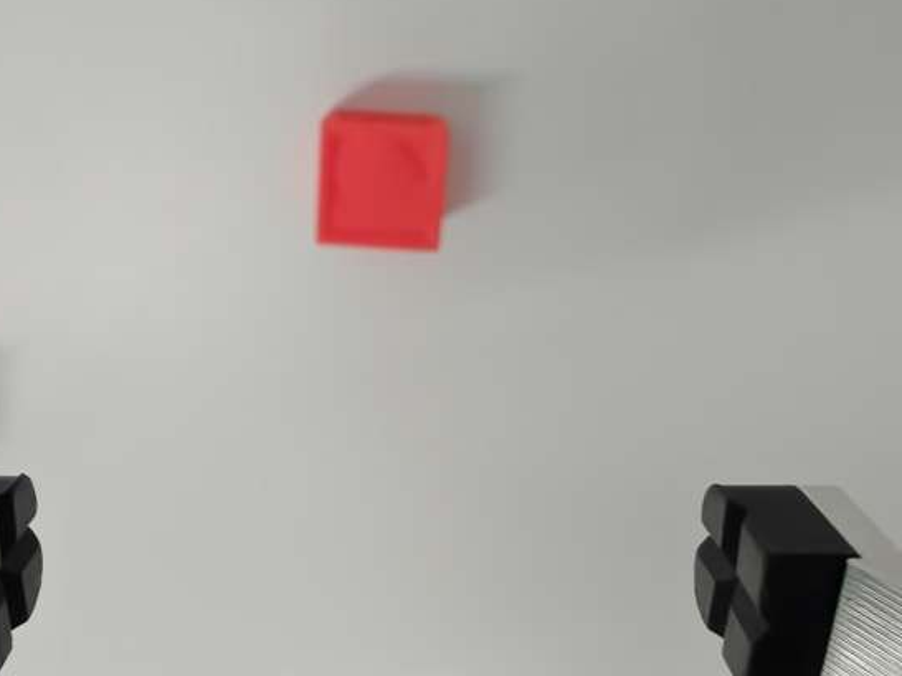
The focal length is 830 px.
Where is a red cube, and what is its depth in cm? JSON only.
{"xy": [382, 192], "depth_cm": 35.9}
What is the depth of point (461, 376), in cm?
43.6
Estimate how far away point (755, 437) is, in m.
0.45
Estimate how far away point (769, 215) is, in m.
0.41
